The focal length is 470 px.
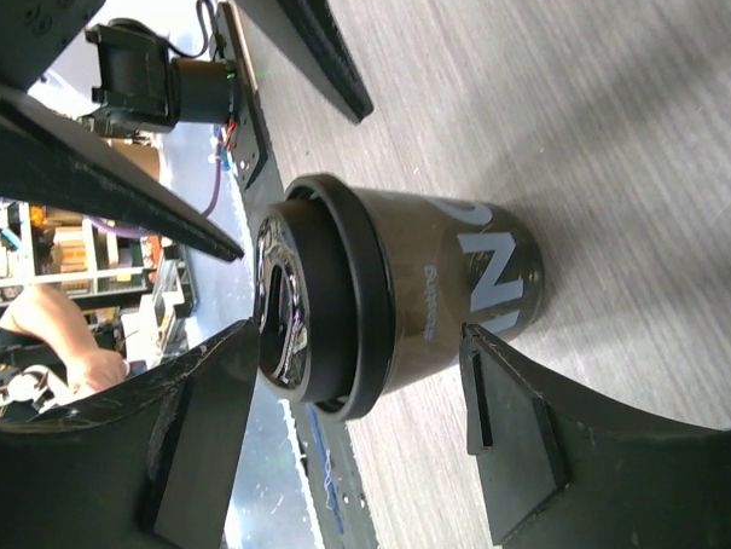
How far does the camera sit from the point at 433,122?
0.830 feet

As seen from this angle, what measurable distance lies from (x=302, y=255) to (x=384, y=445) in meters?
0.228

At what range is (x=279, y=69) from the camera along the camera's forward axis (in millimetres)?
415

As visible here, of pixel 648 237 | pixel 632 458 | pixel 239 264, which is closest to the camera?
pixel 632 458

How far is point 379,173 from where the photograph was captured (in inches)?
11.82

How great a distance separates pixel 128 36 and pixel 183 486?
1.453 feet

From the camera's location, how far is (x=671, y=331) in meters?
0.162

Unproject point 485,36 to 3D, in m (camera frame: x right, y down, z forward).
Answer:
(0.055, -0.109, 0.217)

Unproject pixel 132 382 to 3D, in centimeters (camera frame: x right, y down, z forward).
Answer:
(-4.7, 2.2, 9.4)

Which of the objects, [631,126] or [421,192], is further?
[421,192]

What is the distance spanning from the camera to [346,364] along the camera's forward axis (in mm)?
148

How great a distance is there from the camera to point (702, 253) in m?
0.151

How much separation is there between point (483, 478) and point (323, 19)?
12.7 cm

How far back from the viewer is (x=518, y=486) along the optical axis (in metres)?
0.092

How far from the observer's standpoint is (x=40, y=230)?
318.6 cm

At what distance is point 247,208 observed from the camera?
1.702 ft

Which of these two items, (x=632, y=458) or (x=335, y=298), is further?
(x=335, y=298)

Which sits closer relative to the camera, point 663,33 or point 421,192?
point 663,33

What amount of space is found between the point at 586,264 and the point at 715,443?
6.12 inches

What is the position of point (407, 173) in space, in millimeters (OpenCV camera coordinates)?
(25, -59, 276)

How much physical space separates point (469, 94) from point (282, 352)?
0.152m

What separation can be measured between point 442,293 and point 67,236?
3737 millimetres

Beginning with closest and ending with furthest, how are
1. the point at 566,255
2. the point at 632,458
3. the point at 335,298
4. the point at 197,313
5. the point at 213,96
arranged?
the point at 632,458, the point at 335,298, the point at 566,255, the point at 213,96, the point at 197,313
